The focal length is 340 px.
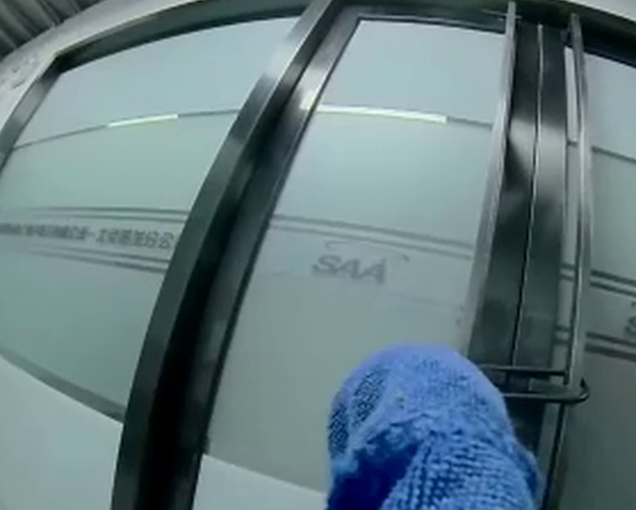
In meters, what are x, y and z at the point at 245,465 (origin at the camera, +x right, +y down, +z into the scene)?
(-0.196, 0.482, 0.728)

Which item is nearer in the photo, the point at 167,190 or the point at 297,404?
the point at 297,404

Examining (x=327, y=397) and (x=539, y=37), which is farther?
(x=539, y=37)

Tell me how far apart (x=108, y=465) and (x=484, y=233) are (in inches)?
46.66

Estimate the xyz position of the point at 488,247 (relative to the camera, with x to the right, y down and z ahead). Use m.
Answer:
(0.386, -0.032, 0.734)

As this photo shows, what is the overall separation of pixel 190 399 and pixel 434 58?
1.266 m

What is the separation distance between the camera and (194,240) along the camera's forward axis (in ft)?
3.001

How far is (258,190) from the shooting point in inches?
40.04

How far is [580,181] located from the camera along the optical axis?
2.518 feet

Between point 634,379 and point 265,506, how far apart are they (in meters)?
0.942

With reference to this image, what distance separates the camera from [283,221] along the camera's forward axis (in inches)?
37.84

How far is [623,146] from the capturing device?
2.578ft

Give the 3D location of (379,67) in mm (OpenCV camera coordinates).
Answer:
(176, -635, 1131)

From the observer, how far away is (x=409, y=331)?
74.7 centimetres

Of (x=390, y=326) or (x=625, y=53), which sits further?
(x=625, y=53)

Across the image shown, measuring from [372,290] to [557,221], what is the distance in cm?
49.8

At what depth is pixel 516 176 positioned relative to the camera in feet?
2.673

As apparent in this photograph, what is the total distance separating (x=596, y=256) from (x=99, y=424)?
1435 mm

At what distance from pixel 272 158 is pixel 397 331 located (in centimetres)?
62.8

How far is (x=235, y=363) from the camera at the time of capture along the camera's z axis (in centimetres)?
83.7

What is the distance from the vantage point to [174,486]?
2.436 feet
